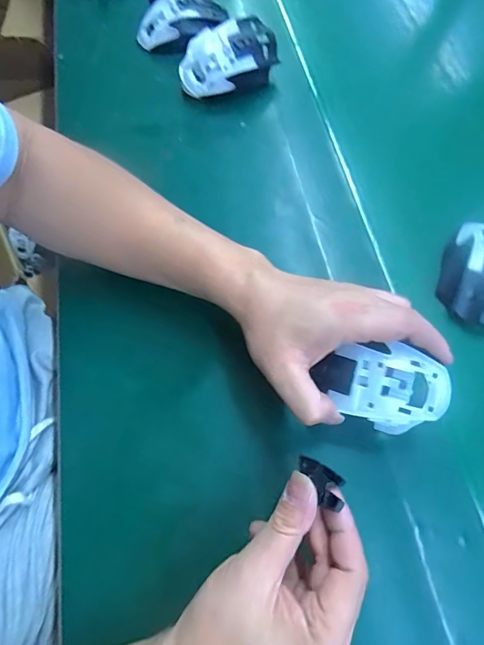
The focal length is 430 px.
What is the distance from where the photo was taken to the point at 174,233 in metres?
0.334

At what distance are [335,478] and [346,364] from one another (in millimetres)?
81

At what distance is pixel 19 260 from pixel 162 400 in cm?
82.5

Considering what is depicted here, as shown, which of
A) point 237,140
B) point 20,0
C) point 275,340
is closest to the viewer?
point 275,340

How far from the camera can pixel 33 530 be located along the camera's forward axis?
1.263 feet

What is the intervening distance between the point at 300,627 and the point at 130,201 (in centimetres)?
30.2

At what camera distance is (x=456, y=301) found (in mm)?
384

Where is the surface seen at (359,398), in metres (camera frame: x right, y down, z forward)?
(0.083, 0.053, 0.302)

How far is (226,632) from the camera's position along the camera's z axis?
241 millimetres

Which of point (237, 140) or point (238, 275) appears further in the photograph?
point (237, 140)

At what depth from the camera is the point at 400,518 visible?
319mm

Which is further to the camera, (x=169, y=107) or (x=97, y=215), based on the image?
(x=169, y=107)

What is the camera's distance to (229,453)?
0.334 meters

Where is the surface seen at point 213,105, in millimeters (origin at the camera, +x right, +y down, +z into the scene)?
(-33, -252, 488)

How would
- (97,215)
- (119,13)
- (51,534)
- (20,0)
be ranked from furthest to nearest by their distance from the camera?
(20,0) → (119,13) → (51,534) → (97,215)

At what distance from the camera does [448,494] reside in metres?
0.323

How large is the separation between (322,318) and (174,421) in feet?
0.485

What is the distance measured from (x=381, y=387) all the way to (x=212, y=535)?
0.156m

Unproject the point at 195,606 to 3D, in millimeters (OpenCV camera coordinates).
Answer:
(-25, 157, 253)

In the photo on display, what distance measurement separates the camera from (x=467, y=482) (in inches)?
12.84

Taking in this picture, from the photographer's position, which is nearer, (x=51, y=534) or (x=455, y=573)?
(x=455, y=573)

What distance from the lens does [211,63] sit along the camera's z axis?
473mm

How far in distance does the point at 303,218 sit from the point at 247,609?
0.324m
